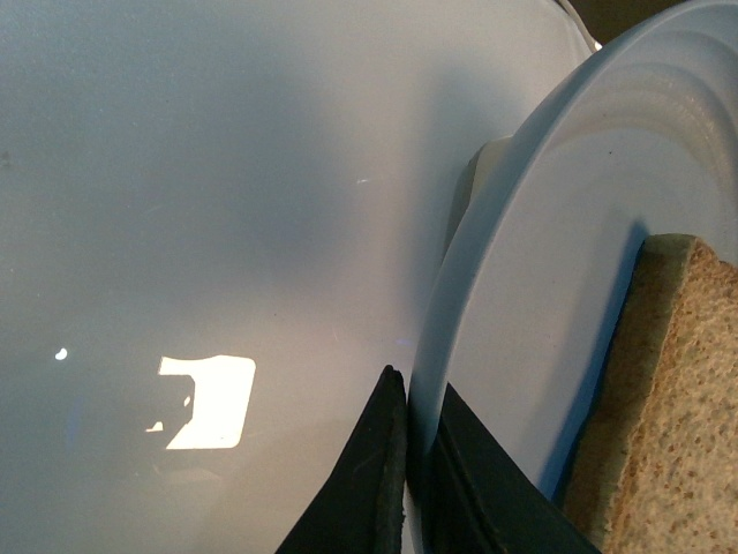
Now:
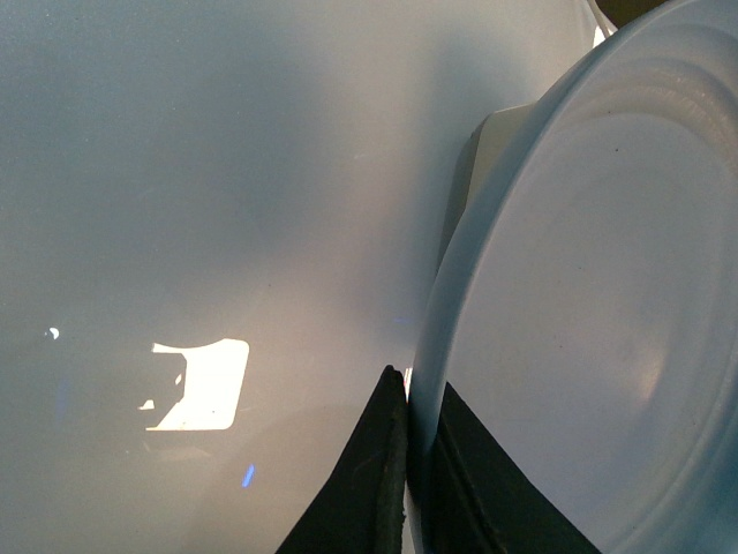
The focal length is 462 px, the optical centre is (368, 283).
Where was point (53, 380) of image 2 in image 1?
[66, 400]
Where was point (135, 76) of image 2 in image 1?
[150, 108]
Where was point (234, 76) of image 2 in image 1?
[244, 107]
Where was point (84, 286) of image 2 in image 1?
[98, 309]
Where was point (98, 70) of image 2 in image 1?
[116, 103]
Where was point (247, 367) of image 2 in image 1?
[253, 386]
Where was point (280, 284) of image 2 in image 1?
[286, 306]
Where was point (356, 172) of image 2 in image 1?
[359, 197]
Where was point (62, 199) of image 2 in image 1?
[79, 224]
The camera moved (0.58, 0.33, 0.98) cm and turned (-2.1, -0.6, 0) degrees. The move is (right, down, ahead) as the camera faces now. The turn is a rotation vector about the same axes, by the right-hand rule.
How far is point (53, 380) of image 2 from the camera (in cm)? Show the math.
Match in image 1: (66, 400)
Lens distortion: small
With the camera's turn undone = (66, 400) rotated by (2.1, 0.6, 0) degrees = (75, 381)
Disparity in x = 75 - 53 = 22 px
Pixels from centre = 75 - 368 = -293 px
Depth = (focal length * move right - pixels from centre * move ahead) / disparity = (462 * 0.58 - (-293) * 0.98) / 22 = (267.96 - (-287.14)) / 22 = 555.1 / 22 = 25.2 cm
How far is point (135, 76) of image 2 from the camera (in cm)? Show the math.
Match in image 1: (150, 108)
Lens distortion: small
With the camera's turn undone = (150, 108) rotated by (2.1, 0.6, 0) degrees = (153, 89)
Disparity in x = 153 - 135 = 18 px
Pixels from centre = 153 - 368 = -215 px
Depth = (focal length * move right - pixels from centre * move ahead) / disparity = (462 * 0.58 - (-215) * 0.98) / 18 = (267.96 - (-210.7)) / 18 = 478.66 / 18 = 26.6 cm
